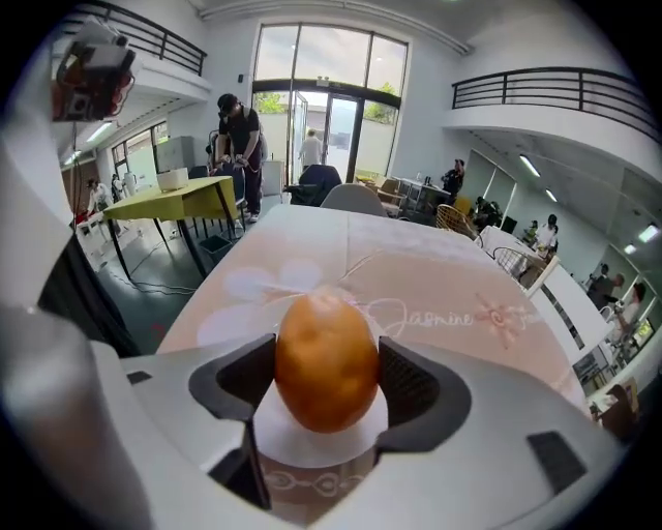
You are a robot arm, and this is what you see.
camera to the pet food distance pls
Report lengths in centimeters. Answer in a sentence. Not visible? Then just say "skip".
skip
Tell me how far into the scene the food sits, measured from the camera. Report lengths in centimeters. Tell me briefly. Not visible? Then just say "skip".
Around 6.6cm.
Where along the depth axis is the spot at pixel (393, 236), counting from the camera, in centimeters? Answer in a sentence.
I'd say 36.5cm.
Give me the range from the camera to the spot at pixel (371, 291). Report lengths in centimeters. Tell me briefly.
Maybe 21.1cm.
